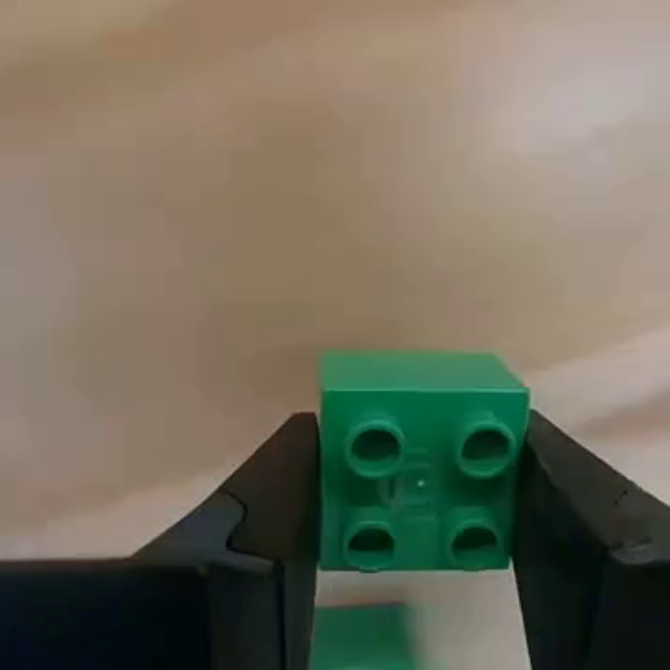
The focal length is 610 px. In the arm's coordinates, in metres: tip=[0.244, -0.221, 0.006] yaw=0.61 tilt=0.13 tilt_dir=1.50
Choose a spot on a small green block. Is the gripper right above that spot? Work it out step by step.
Small green block: pixel (425, 410)
Spot straight below the gripper: (403, 445)
Error right in the image ≈ 0.000 m
Error up in the image ≈ 0.014 m
Image right, in the arm's axes = (cos(yaw), sin(yaw)) = (cos(0.61), sin(0.61)) = (0.820, 0.573)
Image up, in the arm's axes = (-sin(yaw), cos(yaw)) = (-0.573, 0.820)
Move = error right × image right + error up × image up = 0.000 × (0.820, 0.573) + 0.014 × (-0.573, 0.820) = (-0.008, 0.011) m
New position = tip + move = (0.244, -0.221) + (-0.008, 0.011) = (0.236, -0.210) m
Distance to move = √((-0.008)² + 0.011²) = 0.014 m
Lined up (within 0.02 m)? 0.014 < 0.02, so yes
